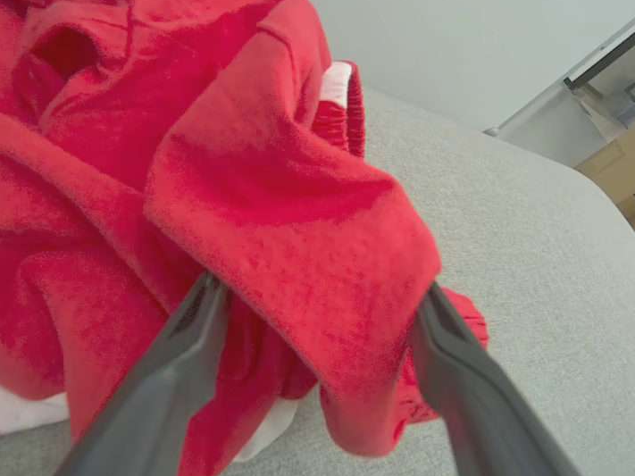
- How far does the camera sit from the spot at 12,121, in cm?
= 11.2
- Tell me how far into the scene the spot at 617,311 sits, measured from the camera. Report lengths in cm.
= 50.3
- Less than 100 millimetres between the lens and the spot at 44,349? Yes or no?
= no
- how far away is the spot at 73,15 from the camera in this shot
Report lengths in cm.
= 12.8
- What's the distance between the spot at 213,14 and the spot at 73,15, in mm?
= 42
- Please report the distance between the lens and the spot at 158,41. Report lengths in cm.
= 13.0
